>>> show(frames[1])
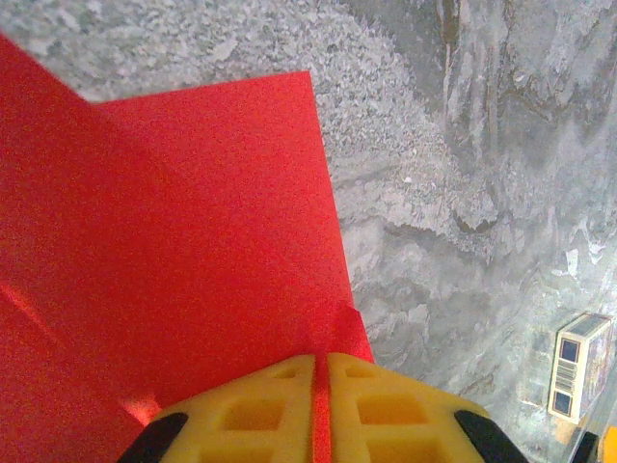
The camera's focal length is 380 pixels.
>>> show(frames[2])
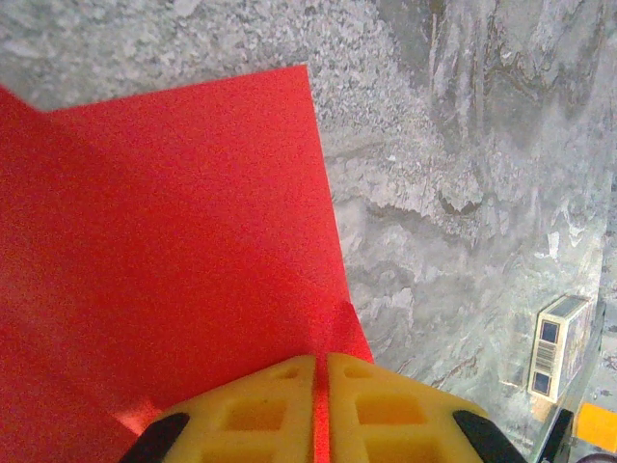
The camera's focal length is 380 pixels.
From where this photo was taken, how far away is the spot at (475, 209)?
Around 160 millimetres.
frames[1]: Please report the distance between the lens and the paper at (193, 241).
Around 70 millimetres.
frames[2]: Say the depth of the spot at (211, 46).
Around 67 millimetres.
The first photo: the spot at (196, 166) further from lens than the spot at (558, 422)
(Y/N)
N.
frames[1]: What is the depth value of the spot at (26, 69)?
Around 52 millimetres.
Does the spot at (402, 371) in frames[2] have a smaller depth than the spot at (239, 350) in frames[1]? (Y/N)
N.
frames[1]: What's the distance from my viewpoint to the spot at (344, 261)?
Around 100 millimetres.
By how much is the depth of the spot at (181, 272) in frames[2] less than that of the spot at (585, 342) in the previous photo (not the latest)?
179 millimetres.
